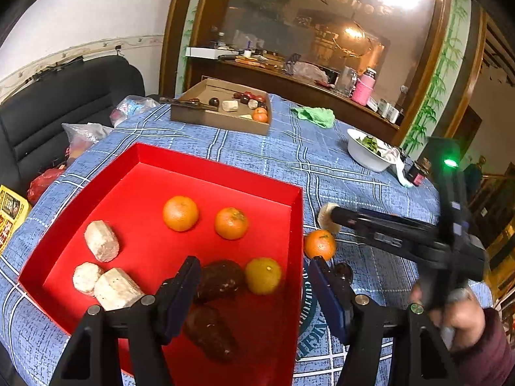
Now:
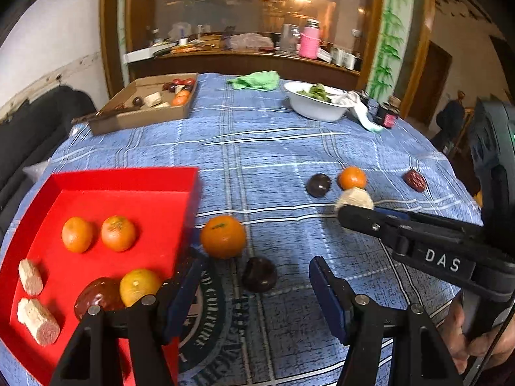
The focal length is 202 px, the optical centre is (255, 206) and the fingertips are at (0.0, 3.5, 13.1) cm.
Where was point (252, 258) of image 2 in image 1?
[338, 264]
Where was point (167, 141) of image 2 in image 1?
[253, 152]
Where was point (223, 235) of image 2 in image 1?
[327, 244]
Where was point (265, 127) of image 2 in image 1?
[333, 165]
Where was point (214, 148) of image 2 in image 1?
[300, 173]
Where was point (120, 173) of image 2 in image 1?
[225, 169]
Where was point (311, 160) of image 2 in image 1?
[366, 202]
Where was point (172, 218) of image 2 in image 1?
[279, 223]
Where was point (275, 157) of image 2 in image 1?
[343, 193]
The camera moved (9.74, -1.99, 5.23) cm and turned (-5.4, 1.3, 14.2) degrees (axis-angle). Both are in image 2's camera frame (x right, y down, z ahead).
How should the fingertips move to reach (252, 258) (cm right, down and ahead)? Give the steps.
Match in image 1: (338, 264)
Lens distortion: too large to triangulate
Estimated depth ≈ 14.7 cm
Right of the camera = (x − centre x) × depth ÷ focal length = (252 − 255) × 14.7 ÷ 202 = -0.2 cm
Down from the camera = (y − centre y) × depth ÷ focal length = (258 − 206) × 14.7 ÷ 202 = 3.8 cm
From the fingertips = (right, down, depth) − fingertips = (-0.2, 3.8, 14.7) − (0.0, 3.5, 13.1) = (-0.2, 0.3, 1.6) cm
If I closed now, would that point be between the fingertips? maybe
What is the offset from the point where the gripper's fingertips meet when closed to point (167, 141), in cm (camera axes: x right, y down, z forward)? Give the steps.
Match in image 1: (253, 152)
Lens distortion: too large to triangulate
Estimated depth ≈ 28.0 cm
Right of the camera ≈ -13.7 cm
Down from the camera ≈ -10.1 cm
From the fingertips = (right, down, depth) − fingertips = (-13.7, -10.1, 28.0) − (0.0, 3.5, 13.1) = (-13.7, -13.6, 14.9) cm
If I closed now, would that point be between the fingertips? no
